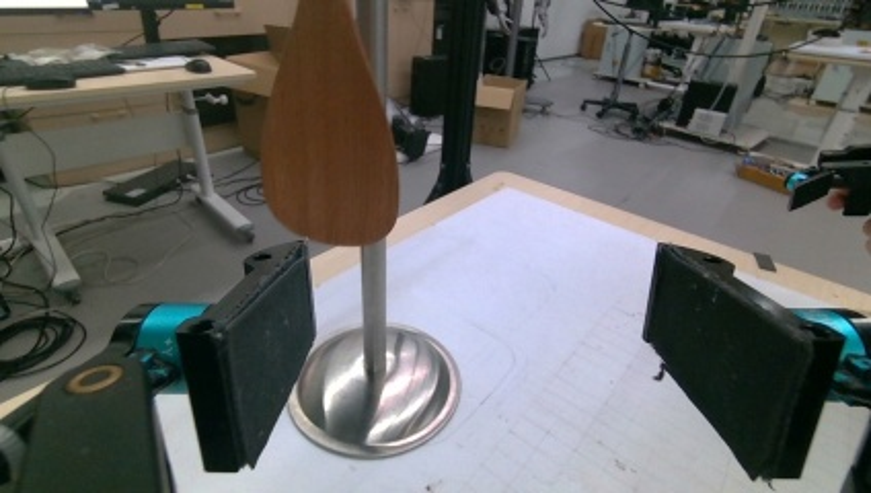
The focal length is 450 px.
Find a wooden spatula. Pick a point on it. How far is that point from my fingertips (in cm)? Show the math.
Where the fingertips would meet: pixel (476, 271), depth ≈ 11.2 cm
Wooden spatula: pixel (327, 155), depth ≈ 22.1 cm
Forward = object depth − fingertip depth = 22.1 − 11.2 = 10.9 cm
Right of the fingertips ≈ -6.3 cm
Down from the fingertips ≈ -5.1 cm
Straight-line distance = √(forward² + right² + down²) = √(10.9² + (-6.3)² + (-5.1)²) = 13.6 cm
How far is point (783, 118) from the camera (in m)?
3.556
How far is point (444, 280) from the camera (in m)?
0.528
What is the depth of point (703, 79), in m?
3.373
